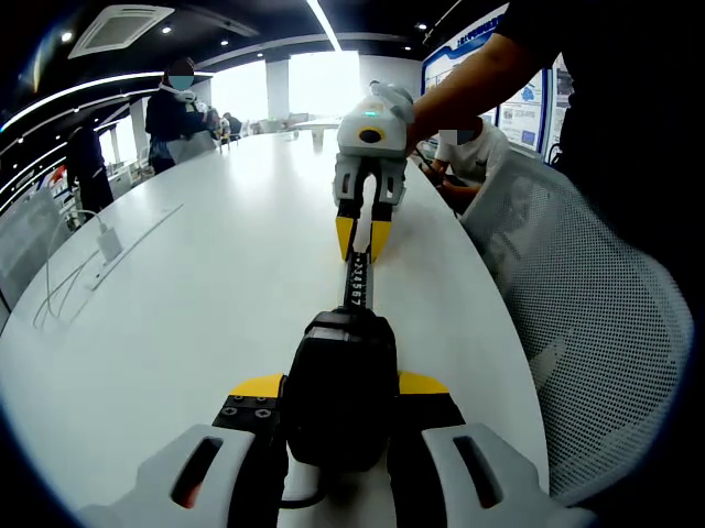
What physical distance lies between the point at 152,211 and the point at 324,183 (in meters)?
0.444

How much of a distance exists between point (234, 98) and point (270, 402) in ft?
21.205

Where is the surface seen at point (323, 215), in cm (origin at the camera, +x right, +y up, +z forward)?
(-3.7, 8.5, 36.5)

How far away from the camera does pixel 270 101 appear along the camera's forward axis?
4.320 metres

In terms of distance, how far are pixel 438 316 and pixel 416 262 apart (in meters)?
0.083

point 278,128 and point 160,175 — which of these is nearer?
point 160,175

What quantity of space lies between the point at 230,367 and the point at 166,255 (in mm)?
234

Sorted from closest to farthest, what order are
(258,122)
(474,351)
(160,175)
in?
(474,351), (160,175), (258,122)

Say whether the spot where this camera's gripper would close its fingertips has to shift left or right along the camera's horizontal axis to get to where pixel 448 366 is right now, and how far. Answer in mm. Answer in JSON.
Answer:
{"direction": "right", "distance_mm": 81}

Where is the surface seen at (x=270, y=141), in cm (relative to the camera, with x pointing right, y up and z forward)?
(-45.5, 76.1, 119.5)

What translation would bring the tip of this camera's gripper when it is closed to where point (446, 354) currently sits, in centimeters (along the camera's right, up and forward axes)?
(8.1, -1.5, 5.8)

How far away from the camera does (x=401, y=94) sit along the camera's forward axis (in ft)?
0.635

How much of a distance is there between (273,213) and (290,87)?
5.747 meters

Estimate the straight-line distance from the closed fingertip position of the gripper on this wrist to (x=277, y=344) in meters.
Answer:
0.088

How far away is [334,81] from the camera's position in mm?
4143

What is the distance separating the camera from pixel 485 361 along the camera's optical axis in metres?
0.166

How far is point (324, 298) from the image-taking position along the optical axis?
0.222m

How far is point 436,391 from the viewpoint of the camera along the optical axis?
0.294 ft

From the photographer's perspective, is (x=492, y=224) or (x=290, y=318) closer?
(x=290, y=318)

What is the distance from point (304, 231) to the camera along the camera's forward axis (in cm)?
32.2

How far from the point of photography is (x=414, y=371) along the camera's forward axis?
163mm

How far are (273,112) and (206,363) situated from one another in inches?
236.80

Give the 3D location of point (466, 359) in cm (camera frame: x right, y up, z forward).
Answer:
(10.3, -7.9, 16.9)

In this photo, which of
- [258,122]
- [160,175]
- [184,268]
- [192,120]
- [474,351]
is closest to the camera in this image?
[474,351]

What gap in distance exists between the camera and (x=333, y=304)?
0.216 metres

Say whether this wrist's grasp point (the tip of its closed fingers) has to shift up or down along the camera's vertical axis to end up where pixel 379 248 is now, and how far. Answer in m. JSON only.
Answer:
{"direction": "up", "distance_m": 0.081}
